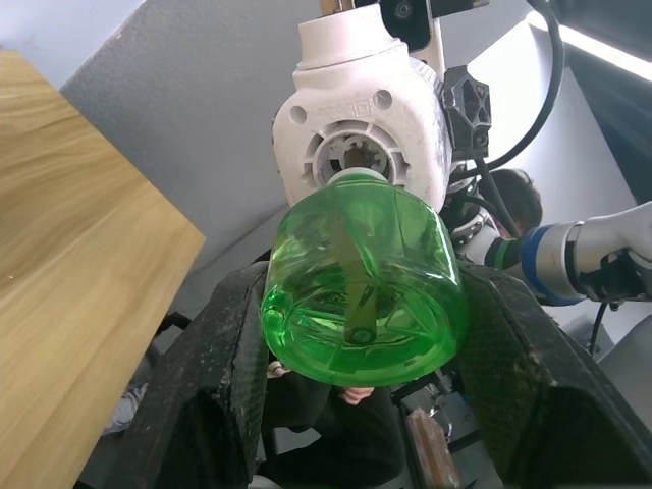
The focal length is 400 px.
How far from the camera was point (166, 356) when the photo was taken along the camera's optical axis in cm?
6.5

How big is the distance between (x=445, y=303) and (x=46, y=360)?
10.64 inches

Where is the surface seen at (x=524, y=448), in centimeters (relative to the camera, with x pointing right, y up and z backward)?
(3.2, -3.4, -6.4)

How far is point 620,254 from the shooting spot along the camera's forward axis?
0.266 metres

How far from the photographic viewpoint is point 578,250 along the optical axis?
0.934ft

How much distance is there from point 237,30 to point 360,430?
2.715 ft

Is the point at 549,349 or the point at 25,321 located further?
the point at 25,321

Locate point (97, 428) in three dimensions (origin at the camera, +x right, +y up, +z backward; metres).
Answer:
(-0.141, -0.120, -0.252)

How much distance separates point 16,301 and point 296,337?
26.1cm

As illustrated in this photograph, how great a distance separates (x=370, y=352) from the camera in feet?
0.275

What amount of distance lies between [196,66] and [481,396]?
0.724 m

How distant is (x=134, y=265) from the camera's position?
380 mm

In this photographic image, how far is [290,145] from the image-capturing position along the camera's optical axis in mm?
127

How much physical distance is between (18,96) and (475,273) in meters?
0.485

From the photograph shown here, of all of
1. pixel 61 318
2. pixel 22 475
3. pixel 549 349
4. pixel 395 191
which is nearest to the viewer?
pixel 549 349

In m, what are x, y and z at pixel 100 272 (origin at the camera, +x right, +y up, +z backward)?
(-0.185, -0.028, -0.335)

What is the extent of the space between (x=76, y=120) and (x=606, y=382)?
542 mm

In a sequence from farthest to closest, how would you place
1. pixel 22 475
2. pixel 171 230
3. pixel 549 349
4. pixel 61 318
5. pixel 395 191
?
1. pixel 171 230
2. pixel 61 318
3. pixel 22 475
4. pixel 395 191
5. pixel 549 349

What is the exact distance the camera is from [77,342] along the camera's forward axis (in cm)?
27.7

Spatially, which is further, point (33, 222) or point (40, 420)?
point (33, 222)

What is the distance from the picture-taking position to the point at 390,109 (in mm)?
113

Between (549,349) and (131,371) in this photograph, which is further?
(131,371)

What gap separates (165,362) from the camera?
64 millimetres
